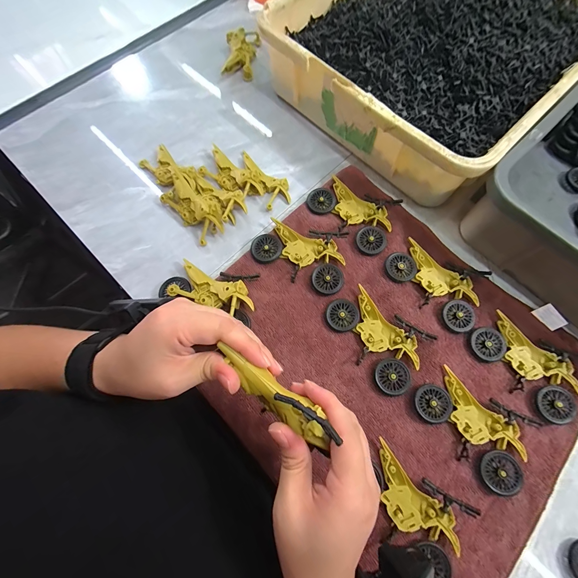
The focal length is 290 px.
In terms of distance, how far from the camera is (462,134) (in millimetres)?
374

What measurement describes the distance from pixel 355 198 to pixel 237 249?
170 millimetres

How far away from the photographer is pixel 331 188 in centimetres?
39.1

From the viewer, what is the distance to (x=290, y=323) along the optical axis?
33.5 centimetres

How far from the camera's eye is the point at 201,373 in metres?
0.20

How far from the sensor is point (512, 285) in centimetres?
35.9

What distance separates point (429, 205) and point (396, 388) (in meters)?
0.25

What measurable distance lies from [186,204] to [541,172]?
49.3 centimetres

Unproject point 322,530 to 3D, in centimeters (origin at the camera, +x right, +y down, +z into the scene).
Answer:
(1.9, 13.8, 16.5)

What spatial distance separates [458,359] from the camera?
322mm

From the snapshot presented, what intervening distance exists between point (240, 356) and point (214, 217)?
22.0 cm

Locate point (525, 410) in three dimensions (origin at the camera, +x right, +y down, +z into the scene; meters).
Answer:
(0.248, 0.128, 0.303)

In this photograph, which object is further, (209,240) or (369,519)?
(209,240)

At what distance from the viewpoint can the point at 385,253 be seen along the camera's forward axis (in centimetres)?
35.8

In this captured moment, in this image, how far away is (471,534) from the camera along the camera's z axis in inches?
10.70

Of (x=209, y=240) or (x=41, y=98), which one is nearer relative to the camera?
(x=209, y=240)

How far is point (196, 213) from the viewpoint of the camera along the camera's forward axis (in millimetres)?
365

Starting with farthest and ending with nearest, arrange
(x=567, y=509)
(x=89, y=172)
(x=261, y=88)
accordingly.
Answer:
1. (x=261, y=88)
2. (x=89, y=172)
3. (x=567, y=509)

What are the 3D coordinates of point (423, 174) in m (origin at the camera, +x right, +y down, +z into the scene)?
(0.163, -0.139, 0.350)

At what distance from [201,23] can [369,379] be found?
26.20 inches

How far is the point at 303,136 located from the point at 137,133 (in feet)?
0.82

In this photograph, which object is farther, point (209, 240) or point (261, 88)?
point (261, 88)

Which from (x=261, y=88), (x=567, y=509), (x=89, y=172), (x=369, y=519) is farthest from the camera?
(x=261, y=88)
